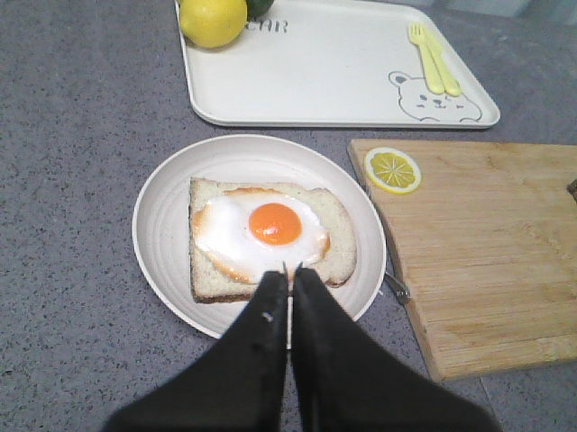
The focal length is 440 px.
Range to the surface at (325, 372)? Close to 71mm.
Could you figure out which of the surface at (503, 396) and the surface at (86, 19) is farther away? Looks like the surface at (86, 19).
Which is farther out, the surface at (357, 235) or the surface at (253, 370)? It's the surface at (357, 235).
